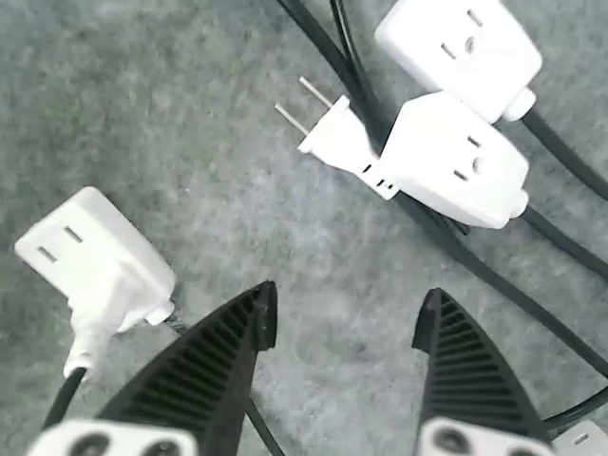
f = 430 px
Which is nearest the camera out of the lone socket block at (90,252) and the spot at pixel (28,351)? The nearer one is the lone socket block at (90,252).
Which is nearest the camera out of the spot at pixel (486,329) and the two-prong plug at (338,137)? The nearer one is the two-prong plug at (338,137).
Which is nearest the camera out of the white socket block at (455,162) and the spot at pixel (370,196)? The nearer one is the white socket block at (455,162).
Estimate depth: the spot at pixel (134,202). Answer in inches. The depth is 6.5in.
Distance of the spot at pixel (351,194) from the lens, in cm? Close to 16.7cm.
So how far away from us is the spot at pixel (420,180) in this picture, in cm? Estimated at 13.7cm.
